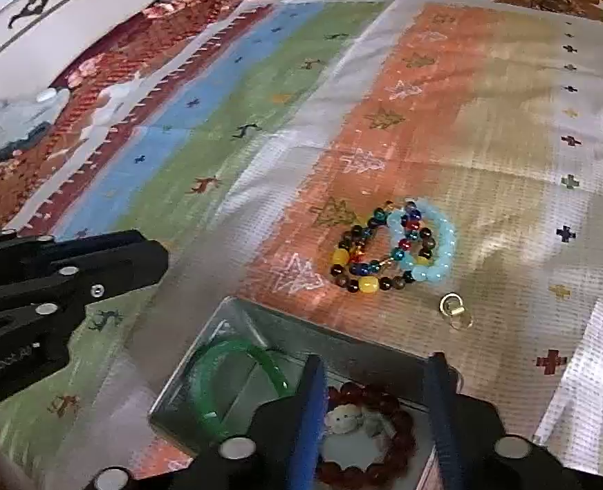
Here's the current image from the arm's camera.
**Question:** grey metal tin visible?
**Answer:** yes

